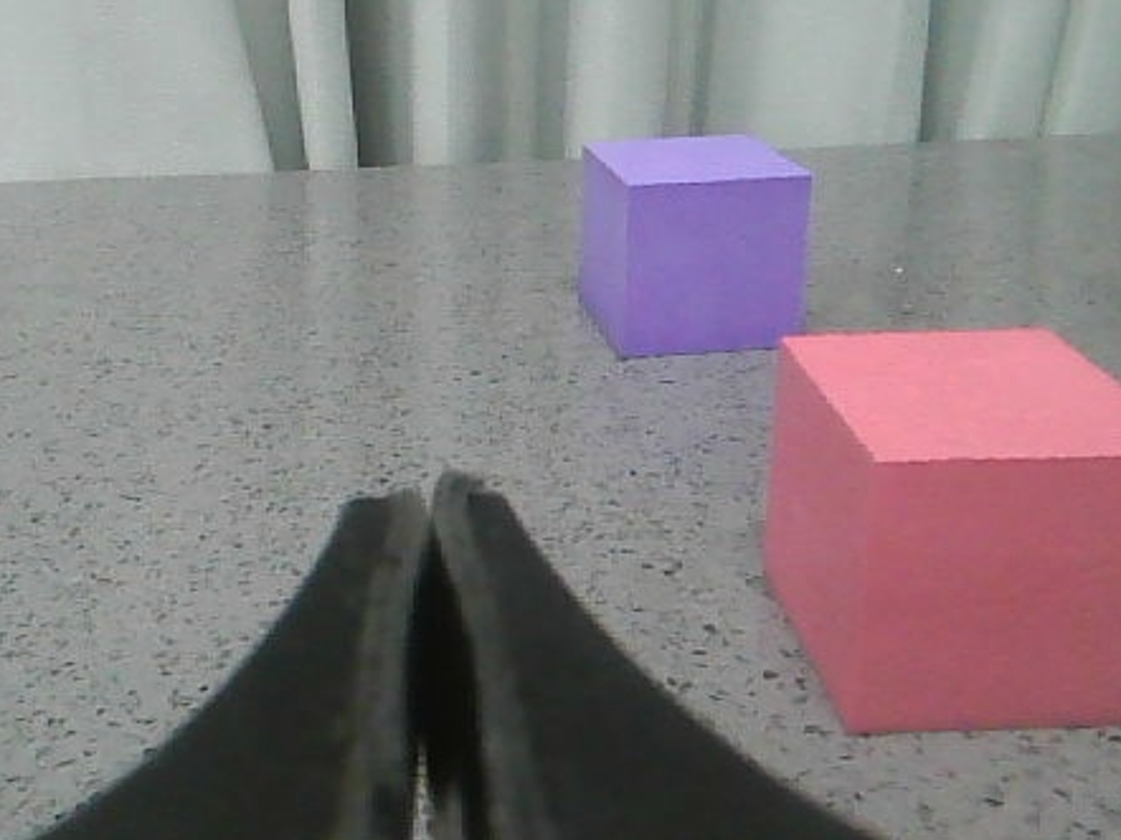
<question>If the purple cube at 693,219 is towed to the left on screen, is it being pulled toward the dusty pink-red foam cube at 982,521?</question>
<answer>no</answer>
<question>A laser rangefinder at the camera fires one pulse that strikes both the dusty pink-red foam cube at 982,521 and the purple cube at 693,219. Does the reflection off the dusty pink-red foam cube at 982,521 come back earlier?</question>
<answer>yes</answer>
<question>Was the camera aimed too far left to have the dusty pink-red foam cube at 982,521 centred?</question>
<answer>yes</answer>
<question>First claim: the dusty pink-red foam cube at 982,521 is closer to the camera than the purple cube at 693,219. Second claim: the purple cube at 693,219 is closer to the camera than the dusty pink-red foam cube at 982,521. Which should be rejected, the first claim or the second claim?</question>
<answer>the second claim</answer>
